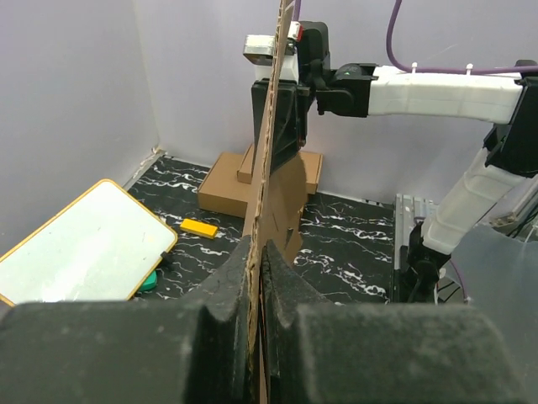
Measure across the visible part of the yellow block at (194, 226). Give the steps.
Actual size ≈ 9.1 cm
Opposite edges: (181, 223), (216, 233)
Apparent size = √((216 − 181)² + (233 − 223)²) = 36 px
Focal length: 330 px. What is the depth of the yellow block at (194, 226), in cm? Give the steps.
Depth = focal length × actual size ÷ apparent size = 330 × 9.1 ÷ 36 = 83.4 cm
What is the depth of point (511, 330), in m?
0.636
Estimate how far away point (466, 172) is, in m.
0.504
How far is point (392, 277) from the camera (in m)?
0.721
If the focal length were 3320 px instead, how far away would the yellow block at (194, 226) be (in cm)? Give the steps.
Depth = focal length × actual size ÷ apparent size = 3320 × 9.1 ÷ 36 = 839.2 cm
